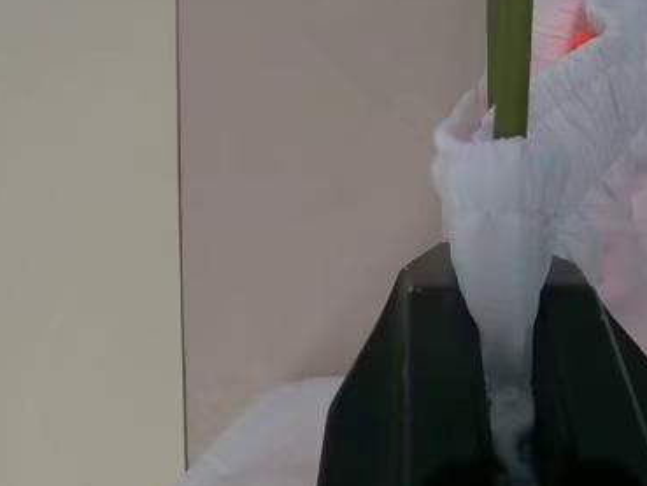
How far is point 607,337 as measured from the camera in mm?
62

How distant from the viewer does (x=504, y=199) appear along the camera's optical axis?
6.5 cm

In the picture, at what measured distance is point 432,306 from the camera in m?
0.067

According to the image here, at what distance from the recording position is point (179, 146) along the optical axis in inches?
12.08

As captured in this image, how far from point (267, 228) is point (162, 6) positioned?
0.136 metres

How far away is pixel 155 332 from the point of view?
27.8 centimetres

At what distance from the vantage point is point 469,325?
6.5 cm

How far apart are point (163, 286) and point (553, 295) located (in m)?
0.235

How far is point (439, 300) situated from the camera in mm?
68

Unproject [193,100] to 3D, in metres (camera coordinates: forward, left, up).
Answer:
(0.311, 0.056, 0.062)

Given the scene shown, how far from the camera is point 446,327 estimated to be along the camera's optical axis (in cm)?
6.5

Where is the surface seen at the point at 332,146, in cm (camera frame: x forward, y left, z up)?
(27.5, -0.4, 3.8)

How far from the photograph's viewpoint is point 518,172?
0.210ft

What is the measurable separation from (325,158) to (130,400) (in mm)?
118

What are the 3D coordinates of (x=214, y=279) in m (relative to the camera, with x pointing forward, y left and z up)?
(0.276, 0.041, -0.014)

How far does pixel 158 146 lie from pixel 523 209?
0.867 ft
